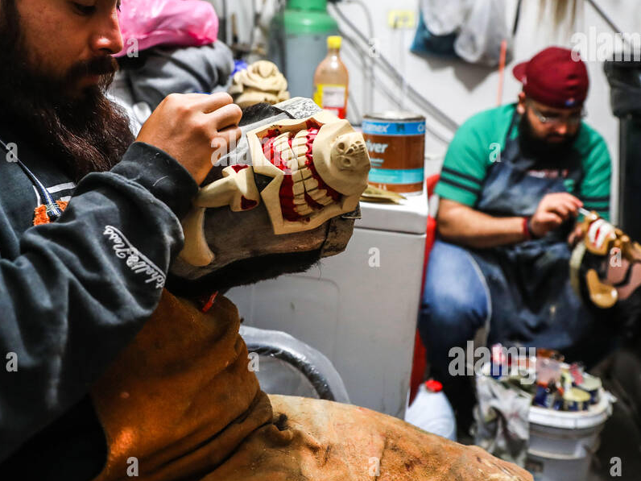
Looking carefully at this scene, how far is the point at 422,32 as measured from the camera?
315cm

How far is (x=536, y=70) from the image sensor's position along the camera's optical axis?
222cm

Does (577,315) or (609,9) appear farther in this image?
(609,9)

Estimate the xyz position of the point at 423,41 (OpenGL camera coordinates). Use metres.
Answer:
(0.46, 0.91, -3.17)

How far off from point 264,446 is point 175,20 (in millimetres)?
1174

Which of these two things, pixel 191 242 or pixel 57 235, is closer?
pixel 57 235

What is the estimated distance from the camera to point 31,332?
25.2 inches

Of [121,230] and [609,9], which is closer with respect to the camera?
[121,230]

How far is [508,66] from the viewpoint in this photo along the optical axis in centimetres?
325

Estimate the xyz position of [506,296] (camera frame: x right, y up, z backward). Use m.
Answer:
(0.57, -0.17, -2.25)

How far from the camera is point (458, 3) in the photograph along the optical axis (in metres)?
3.04

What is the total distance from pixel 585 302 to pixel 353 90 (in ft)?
5.34

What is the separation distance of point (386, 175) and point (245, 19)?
1785 millimetres

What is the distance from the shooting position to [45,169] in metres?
0.87

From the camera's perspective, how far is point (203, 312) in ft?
2.95

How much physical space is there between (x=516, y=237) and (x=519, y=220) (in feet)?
0.18

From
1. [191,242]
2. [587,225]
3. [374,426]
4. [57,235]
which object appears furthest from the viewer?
[587,225]

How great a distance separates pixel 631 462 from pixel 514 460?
27.6 inches

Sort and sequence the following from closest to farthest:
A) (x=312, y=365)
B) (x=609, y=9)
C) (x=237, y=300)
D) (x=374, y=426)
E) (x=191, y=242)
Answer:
1. (x=191, y=242)
2. (x=374, y=426)
3. (x=312, y=365)
4. (x=237, y=300)
5. (x=609, y=9)

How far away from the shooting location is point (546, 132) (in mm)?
2260

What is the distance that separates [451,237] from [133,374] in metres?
1.60

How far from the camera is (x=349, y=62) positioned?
3.32 metres

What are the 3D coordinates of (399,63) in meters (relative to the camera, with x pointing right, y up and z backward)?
(0.37, 0.85, -3.31)
